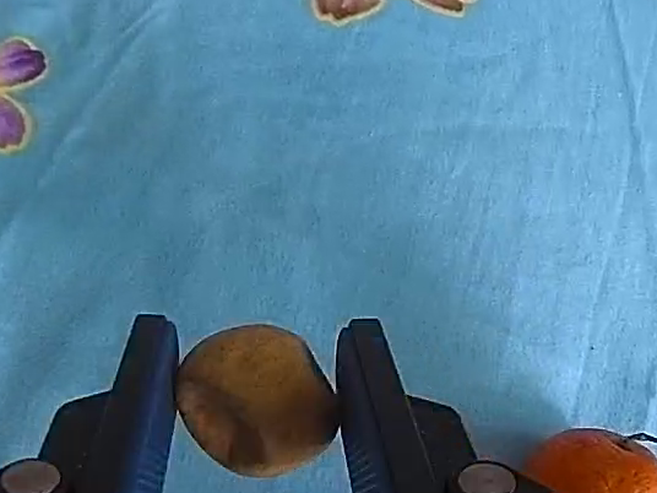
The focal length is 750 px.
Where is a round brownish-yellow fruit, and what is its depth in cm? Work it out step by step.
Position in the image: (256, 400)
Endpoints: (193, 440), (316, 364)
Span in the image = sqrt((316 - 193)**2 + (440 - 364)**2) = 145 px
True span ~ 2.3 cm
Distance from the camera = focal length * true span / span in the image = 750 * 2.3 / 145 = 11.9 cm
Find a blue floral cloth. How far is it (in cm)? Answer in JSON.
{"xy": [114, 158], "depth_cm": 19.8}
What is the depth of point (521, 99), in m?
0.23
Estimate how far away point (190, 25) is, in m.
0.23
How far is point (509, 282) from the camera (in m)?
0.19
